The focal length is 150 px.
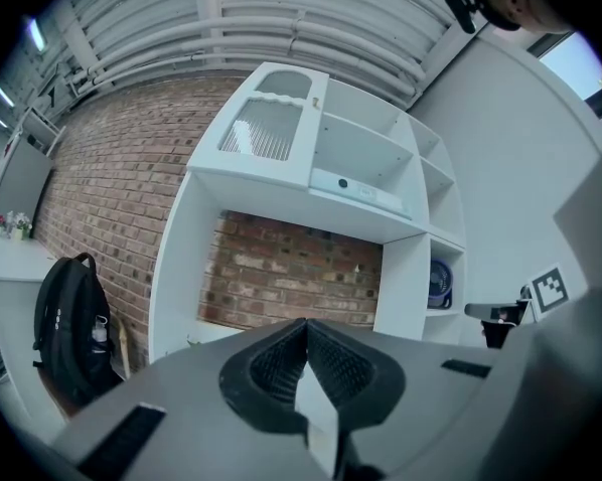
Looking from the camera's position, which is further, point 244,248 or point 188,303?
point 244,248

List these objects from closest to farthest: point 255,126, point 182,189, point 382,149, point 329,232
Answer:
1. point 182,189
2. point 255,126
3. point 382,149
4. point 329,232

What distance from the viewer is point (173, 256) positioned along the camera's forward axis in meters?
0.31

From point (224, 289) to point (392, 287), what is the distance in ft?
2.17

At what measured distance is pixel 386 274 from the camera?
1.862 ft

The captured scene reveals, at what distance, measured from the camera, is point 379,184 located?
2.231ft

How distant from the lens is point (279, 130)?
370mm

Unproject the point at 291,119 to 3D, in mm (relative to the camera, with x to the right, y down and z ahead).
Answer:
(-31, -364, 386)

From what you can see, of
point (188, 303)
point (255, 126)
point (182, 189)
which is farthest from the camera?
point (188, 303)

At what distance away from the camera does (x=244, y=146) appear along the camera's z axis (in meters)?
0.34

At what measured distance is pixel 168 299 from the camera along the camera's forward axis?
301 millimetres

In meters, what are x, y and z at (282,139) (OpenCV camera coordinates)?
(-0.051, -0.272, 0.364)

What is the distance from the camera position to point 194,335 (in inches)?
16.99

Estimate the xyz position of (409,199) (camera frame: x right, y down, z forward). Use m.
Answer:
(0.402, -0.153, 0.485)

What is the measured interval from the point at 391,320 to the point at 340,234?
0.42m

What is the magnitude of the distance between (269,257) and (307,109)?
1.827 ft

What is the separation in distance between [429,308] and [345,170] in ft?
2.28

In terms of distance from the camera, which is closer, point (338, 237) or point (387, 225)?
point (387, 225)

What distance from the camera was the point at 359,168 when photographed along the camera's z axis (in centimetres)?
63.7

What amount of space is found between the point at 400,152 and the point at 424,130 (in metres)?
0.38

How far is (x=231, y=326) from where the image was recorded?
0.54 meters

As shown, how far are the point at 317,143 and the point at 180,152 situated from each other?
28.33 inches
